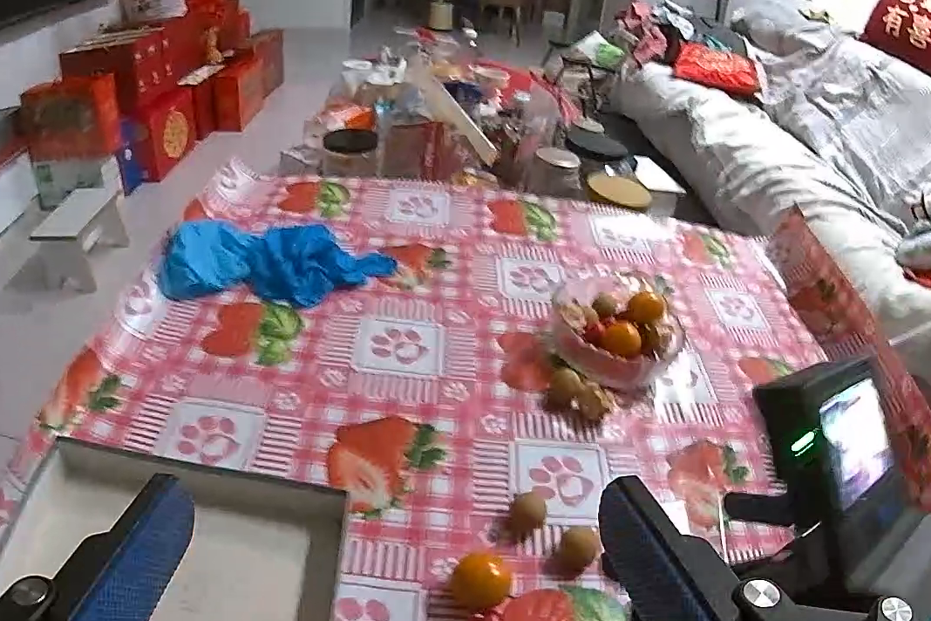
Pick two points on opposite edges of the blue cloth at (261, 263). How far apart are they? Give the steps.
Actual size ≈ 23.2 cm
Edge pixels: (163, 261), (395, 268)
Apparent size = √((395 − 163)² + (268 − 261)²) = 232 px
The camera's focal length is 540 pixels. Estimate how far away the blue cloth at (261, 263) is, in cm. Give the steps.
Depth = focal length × actual size / apparent size = 540 × 23.2 / 232 = 54.0 cm
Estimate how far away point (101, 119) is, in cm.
150.0
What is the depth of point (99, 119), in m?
1.50
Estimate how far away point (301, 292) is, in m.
0.50
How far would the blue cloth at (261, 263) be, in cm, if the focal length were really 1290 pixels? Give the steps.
Depth = focal length × actual size / apparent size = 1290 × 23.2 / 232 = 129.0 cm
